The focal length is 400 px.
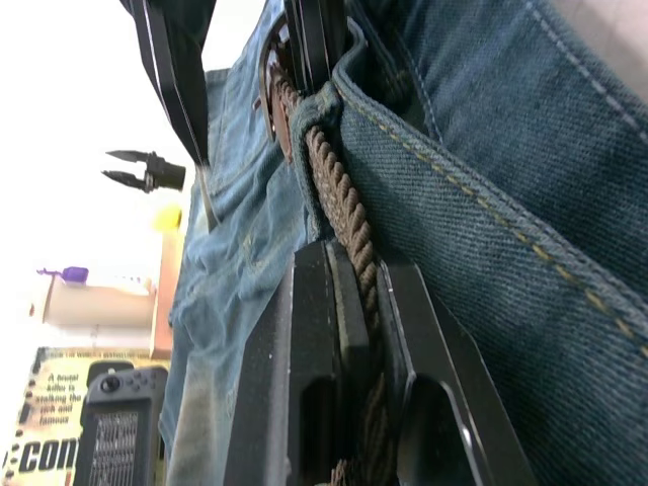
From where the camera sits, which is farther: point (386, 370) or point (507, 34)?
point (507, 34)

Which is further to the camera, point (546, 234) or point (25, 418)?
point (25, 418)

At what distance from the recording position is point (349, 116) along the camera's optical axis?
105 mm

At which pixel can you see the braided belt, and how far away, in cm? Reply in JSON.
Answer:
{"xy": [340, 207], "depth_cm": 9.1}

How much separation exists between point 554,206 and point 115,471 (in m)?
0.545

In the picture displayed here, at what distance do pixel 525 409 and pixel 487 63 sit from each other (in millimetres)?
77

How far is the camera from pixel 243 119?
0.354 meters

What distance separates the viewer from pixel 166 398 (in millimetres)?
442

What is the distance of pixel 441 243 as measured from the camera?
8.2 centimetres

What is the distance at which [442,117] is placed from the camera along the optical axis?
106mm

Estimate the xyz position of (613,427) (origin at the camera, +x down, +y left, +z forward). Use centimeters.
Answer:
(2.8, -4.3, 5.7)

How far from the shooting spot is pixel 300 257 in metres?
0.075

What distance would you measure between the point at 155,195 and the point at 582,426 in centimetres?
81.2

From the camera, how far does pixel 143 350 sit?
0.587 metres

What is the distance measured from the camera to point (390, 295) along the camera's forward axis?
0.068m

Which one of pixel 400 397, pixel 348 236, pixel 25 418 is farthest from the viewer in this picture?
pixel 25 418

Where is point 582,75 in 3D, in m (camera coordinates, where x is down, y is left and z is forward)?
(-0.031, -0.049, 0.073)

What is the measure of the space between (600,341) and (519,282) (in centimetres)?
1.5
